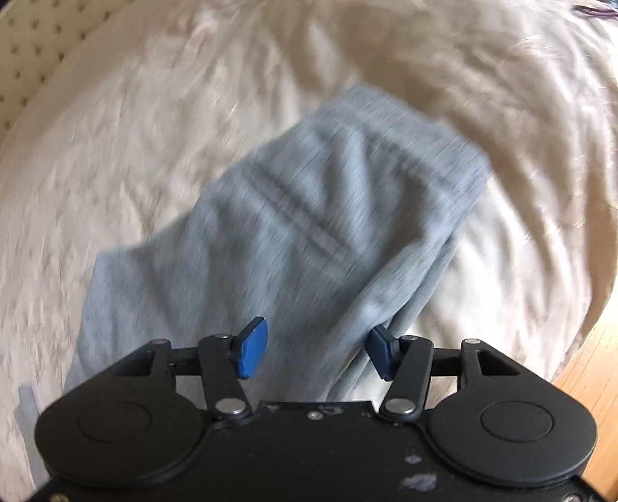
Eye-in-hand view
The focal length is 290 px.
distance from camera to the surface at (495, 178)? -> Roughly 8.3 in.
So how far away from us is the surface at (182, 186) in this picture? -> 12.0 in from the camera.
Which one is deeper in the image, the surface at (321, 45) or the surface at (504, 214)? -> The surface at (321, 45) lies farther out.
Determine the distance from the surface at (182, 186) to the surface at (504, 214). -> Approximately 13.1 in.
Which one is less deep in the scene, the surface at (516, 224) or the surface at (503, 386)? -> The surface at (503, 386) is nearer.
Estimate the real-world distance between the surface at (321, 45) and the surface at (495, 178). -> Straight line: 10.0 in.
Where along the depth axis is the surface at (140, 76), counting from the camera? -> The surface at (140, 76) sits about 17.8 in away.
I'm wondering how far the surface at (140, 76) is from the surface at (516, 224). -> About 28.3 in apart.
